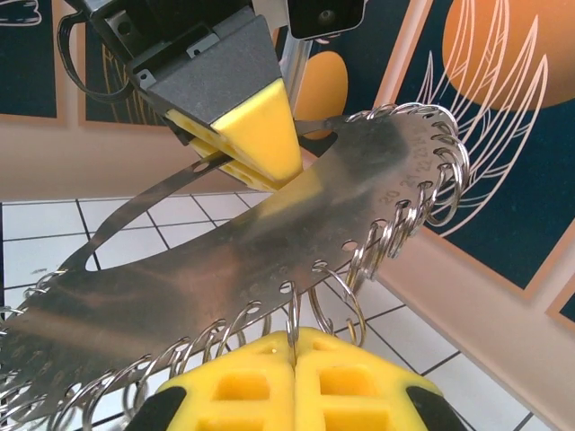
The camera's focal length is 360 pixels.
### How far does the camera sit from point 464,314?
Around 0.525 m.

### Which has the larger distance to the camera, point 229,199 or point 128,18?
Point 229,199.

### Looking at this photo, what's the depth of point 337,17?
Around 0.197 m.

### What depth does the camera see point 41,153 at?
Around 0.598 m.

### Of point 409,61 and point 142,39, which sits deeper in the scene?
Point 409,61.

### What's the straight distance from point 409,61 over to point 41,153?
Around 0.632 m.

